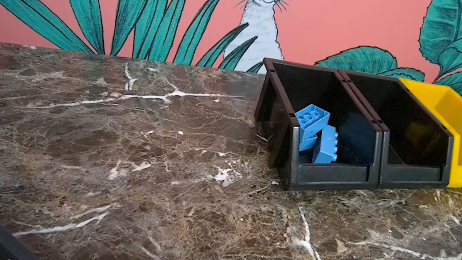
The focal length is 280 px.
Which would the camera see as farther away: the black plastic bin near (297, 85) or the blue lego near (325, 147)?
Between the black plastic bin near (297, 85) and the blue lego near (325, 147), the greater distance from the camera belongs to the black plastic bin.
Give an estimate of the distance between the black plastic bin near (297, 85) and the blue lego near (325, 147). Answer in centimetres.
The distance separating the black plastic bin near (297, 85) and the blue lego near (325, 147) is roughly 11.3 centimeters.
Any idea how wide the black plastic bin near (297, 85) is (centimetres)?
For the black plastic bin near (297, 85), the width is 17.5 centimeters.
